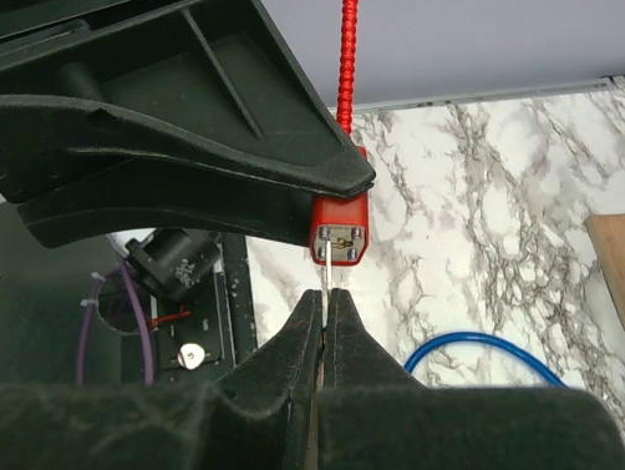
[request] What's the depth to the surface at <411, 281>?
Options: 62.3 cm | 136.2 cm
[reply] 62.3 cm
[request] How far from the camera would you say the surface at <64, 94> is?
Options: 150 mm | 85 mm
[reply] 150 mm
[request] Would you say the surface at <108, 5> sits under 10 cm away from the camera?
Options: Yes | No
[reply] No
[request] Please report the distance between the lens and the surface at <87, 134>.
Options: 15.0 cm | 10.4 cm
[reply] 15.0 cm
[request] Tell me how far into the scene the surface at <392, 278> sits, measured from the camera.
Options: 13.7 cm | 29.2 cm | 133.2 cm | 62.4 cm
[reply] 62.4 cm
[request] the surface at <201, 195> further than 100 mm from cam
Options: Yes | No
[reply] Yes
